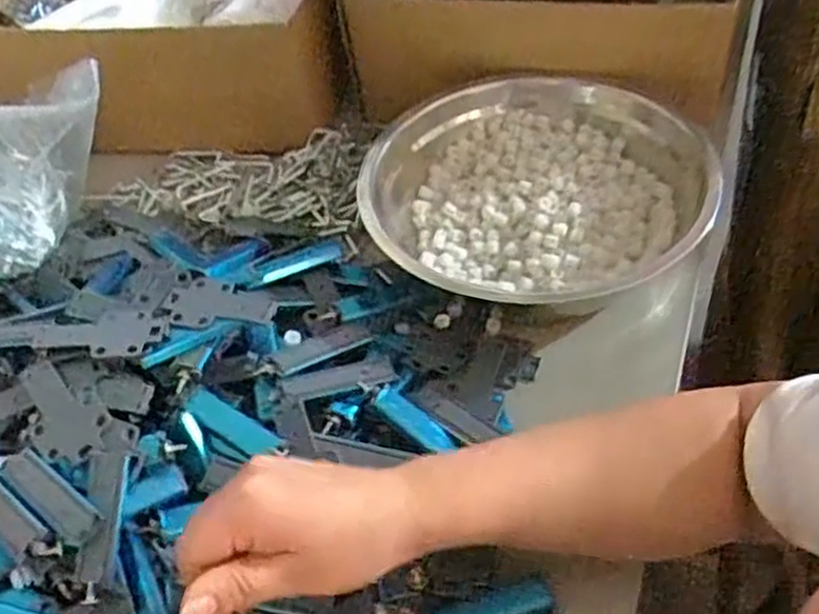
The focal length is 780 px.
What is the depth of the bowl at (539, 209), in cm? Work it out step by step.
Opposite edges: (364, 158), (713, 224)
Physical size ≈ 27.1 cm
Size in pixels = √((713 - 364)² + (224 - 158)²) = 355 px
Depth = focal length × physical size / size in pixels = 780 × 27.1 / 355 = 59.5 cm
